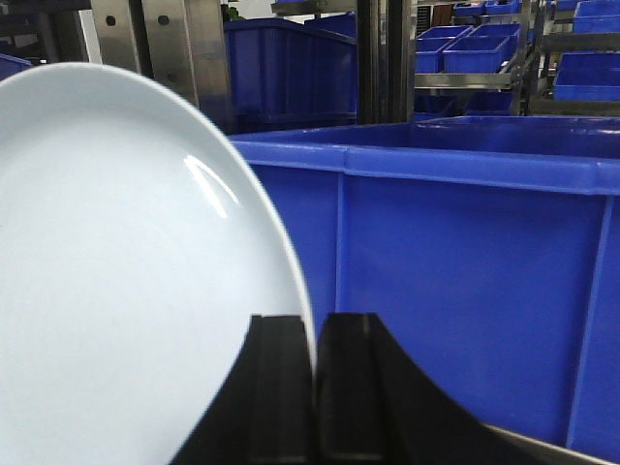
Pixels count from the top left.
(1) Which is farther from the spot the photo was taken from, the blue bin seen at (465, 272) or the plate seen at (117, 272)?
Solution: The blue bin
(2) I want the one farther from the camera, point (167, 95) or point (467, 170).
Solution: Point (467, 170)
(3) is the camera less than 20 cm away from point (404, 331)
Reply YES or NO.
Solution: NO
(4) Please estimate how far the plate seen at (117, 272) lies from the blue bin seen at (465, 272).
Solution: About 19.2 cm
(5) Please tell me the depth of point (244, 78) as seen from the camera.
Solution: About 88.1 cm
